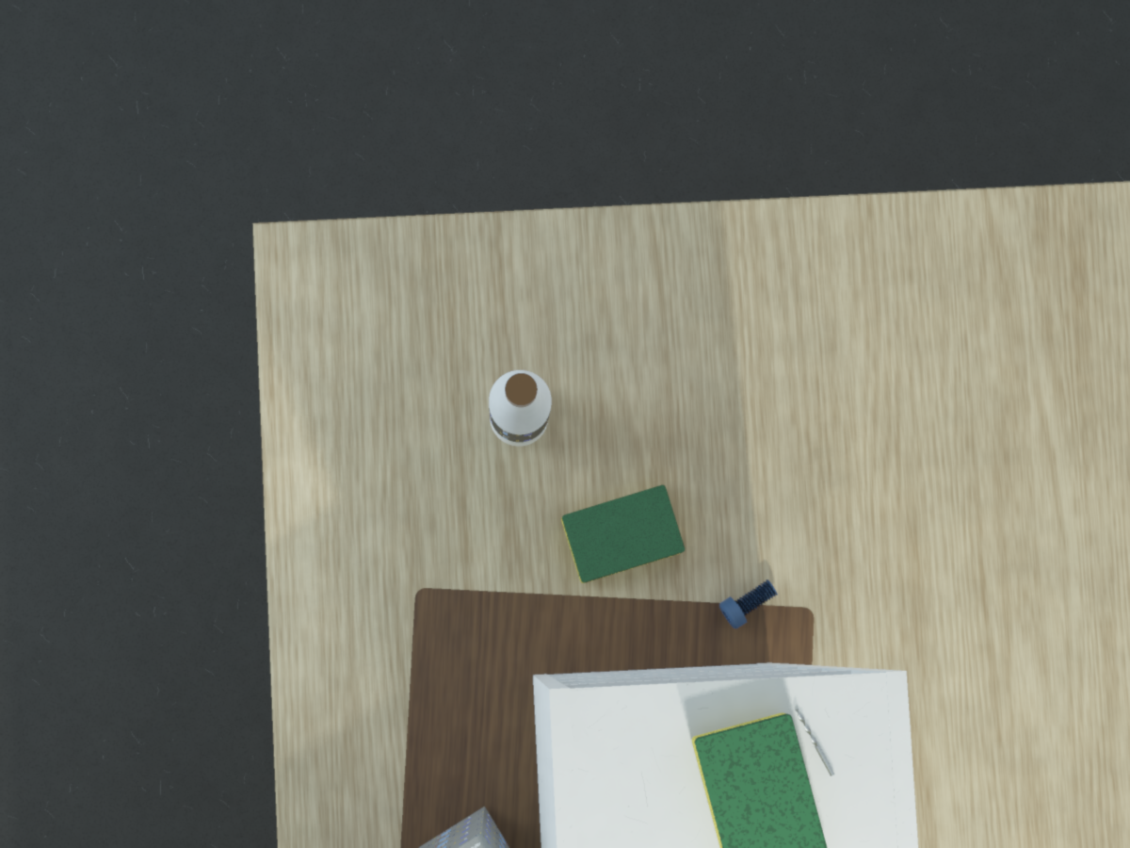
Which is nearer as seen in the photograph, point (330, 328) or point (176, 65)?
point (330, 328)

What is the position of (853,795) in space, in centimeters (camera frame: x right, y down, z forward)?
(19.3, 24.9, 138.0)

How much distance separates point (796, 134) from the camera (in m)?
3.120

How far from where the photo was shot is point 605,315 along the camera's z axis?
2131mm

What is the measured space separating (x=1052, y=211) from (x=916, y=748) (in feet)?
1.890

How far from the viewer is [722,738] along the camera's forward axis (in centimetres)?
135.3

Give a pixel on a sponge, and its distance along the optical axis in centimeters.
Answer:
[622, 533], 208.0 centimeters

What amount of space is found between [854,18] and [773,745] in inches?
78.54

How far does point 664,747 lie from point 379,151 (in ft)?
6.107

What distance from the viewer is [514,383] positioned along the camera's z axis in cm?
188.8

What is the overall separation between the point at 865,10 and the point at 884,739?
1966 mm

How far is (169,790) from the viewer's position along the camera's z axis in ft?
9.800

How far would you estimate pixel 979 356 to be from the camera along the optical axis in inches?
84.18

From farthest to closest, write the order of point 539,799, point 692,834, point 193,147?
1. point 193,147
2. point 539,799
3. point 692,834

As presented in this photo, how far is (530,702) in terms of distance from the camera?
2086 millimetres

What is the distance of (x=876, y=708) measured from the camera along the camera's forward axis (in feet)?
4.548

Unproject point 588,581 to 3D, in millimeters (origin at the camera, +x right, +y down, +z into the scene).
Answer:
(23, 159, 2076)

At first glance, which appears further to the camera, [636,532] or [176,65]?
[176,65]
